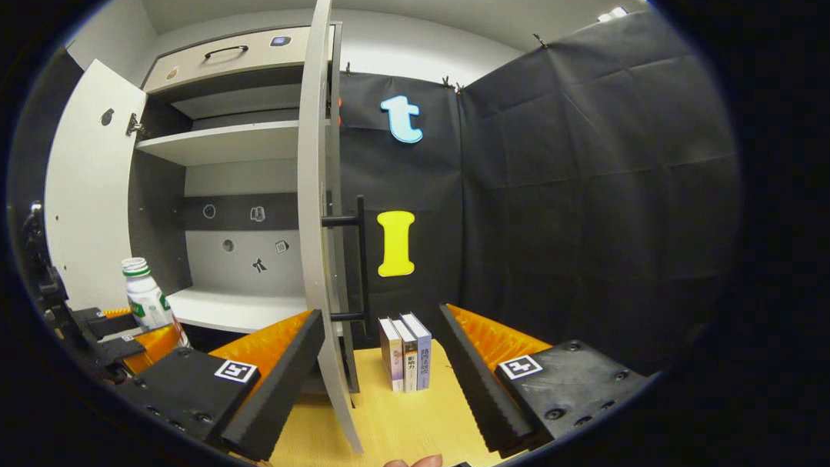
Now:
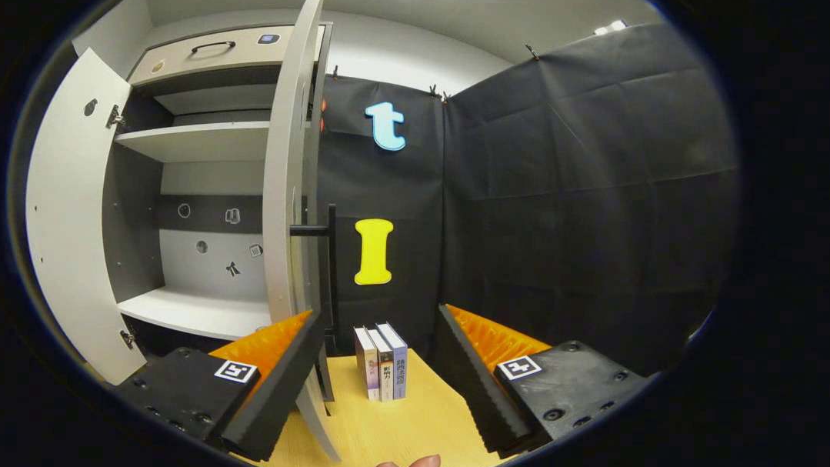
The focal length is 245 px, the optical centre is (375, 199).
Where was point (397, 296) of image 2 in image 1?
[421, 287]
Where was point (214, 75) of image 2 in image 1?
[229, 79]
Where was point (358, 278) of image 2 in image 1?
[382, 270]
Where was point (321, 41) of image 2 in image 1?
[332, 40]
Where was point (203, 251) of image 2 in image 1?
[229, 249]
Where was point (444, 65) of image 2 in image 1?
[455, 56]
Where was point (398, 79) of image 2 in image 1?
[411, 72]
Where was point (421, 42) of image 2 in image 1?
[430, 34]
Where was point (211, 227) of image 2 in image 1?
[237, 226]
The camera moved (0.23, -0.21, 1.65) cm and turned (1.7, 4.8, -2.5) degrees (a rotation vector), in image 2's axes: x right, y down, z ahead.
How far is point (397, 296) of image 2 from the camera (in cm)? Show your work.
In image 1: (421, 287)
Lens distortion: too large to triangulate
Estimated depth ≈ 104.9 cm
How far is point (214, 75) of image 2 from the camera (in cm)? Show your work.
In image 1: (229, 79)
Lens distortion: too large to triangulate
Estimated depth ≈ 39.0 cm
